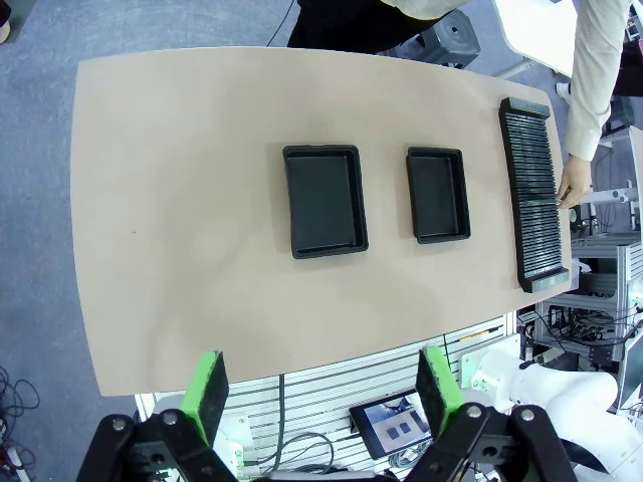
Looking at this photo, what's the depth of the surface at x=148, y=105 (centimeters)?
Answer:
53.5
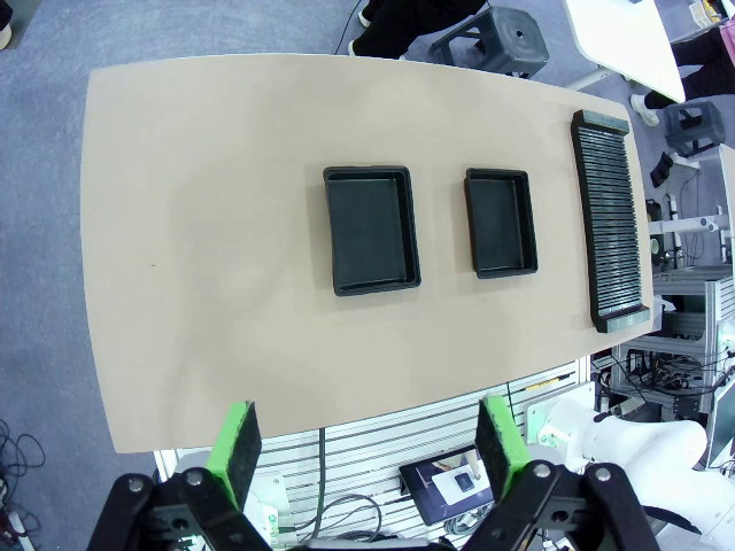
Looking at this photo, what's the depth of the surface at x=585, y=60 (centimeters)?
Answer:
202.5
